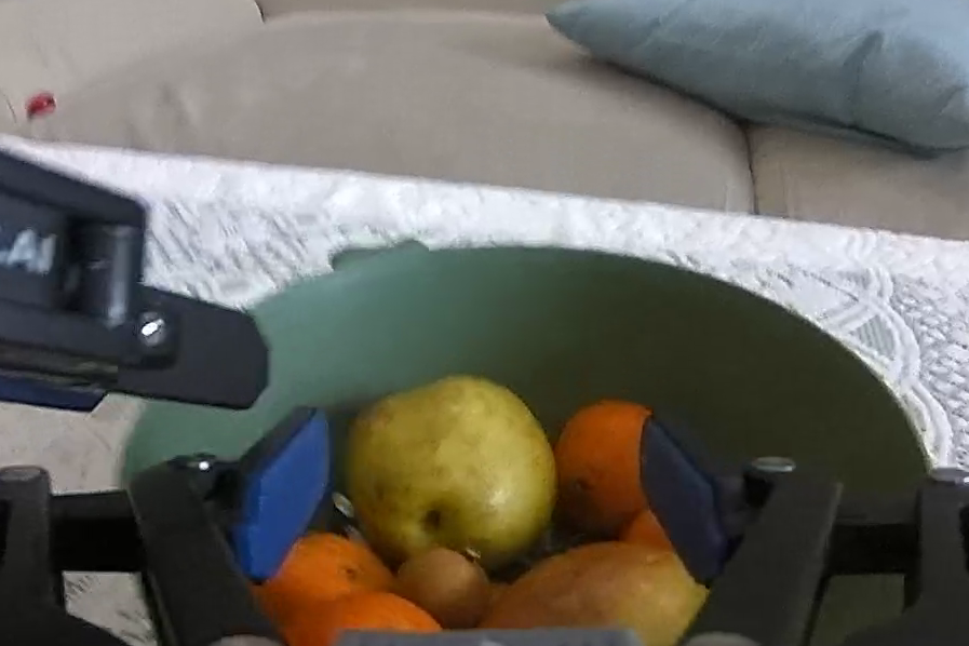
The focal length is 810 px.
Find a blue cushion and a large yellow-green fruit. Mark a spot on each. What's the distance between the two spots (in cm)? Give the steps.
Blue cushion: at (909, 62), depth ≈ 57.7 cm
Large yellow-green fruit: at (446, 461), depth ≈ 21.3 cm
Difference across the image ≈ 40.2 cm
Depth difference = 57.7 - 21.3 = 36.4 cm
Distance = √(difference across the image² + depth difference²) = √(40.2² + 36.4²) = 54.2 cm
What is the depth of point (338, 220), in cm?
49.5
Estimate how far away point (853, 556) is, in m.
0.08
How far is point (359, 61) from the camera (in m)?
0.81
